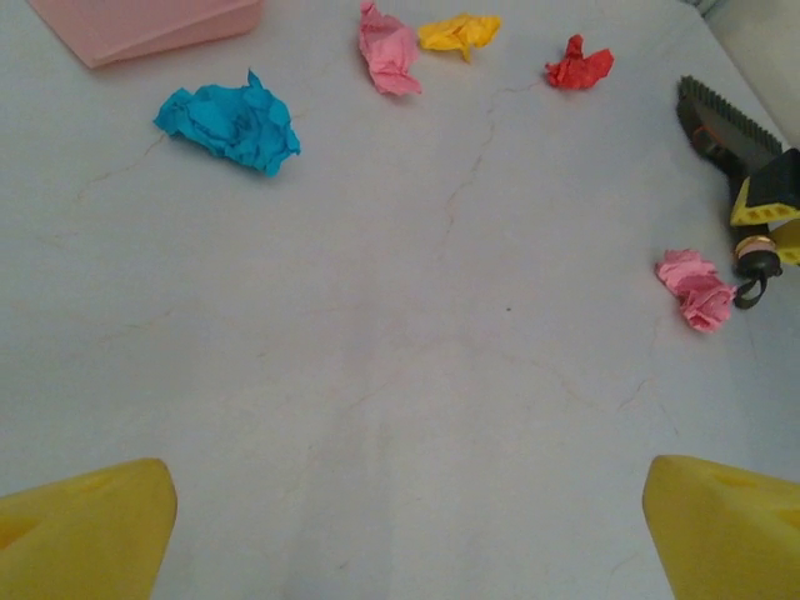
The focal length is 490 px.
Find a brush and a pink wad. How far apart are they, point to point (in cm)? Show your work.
Brush: at (719, 125), depth ~ 48.6 cm
Pink wad: at (696, 288), depth ~ 35.2 cm
Difference across the image ~ 19.5 cm
Depth difference = 48.6 - 35.2 = 13.4 cm
Straight-line distance = sqrt(difference across the image**2 + depth difference**2) = sqrt(19.5**2 + 13.4**2) = 23.7 cm
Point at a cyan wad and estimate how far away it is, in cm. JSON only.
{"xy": [231, 121], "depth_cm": 24.3}
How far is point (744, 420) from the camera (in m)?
0.331
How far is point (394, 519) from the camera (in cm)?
20.6
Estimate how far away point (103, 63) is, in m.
0.239
